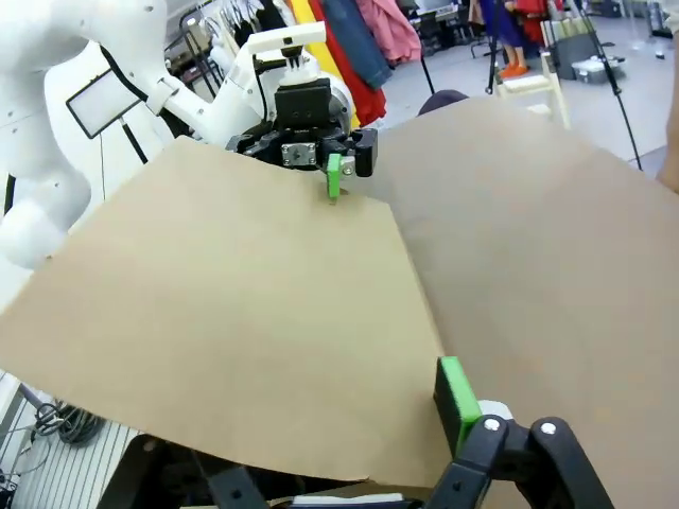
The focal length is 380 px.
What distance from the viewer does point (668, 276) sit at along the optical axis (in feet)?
0.748

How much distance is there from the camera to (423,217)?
438mm

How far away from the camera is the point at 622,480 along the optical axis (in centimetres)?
14.8

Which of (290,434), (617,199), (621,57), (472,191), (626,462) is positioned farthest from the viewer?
(621,57)

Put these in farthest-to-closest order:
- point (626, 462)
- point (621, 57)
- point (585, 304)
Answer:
1. point (621, 57)
2. point (585, 304)
3. point (626, 462)

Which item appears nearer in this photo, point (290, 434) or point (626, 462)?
point (290, 434)

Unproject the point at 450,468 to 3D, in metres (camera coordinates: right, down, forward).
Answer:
(0.026, 0.050, 0.081)

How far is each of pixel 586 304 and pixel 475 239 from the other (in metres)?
0.140

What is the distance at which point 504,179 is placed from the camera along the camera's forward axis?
16.96 inches

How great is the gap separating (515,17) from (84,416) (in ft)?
13.872

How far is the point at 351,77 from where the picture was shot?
1527mm

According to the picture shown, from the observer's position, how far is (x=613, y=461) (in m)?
0.159

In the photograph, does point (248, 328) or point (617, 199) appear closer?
point (248, 328)

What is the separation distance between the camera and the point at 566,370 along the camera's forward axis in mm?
222

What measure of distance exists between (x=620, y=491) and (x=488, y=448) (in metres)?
0.153

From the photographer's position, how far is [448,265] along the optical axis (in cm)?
35.6

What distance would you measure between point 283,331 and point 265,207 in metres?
0.105

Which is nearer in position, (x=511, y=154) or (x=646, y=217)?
(x=646, y=217)

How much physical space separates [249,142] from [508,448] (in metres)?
0.341

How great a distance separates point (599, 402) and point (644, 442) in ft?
0.141

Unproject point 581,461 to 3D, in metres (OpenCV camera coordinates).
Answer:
(0.062, 0.051, 0.076)

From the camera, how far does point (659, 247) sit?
0.252 m

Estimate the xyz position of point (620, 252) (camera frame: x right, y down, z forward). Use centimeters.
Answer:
(24.1, -0.8, 27.0)
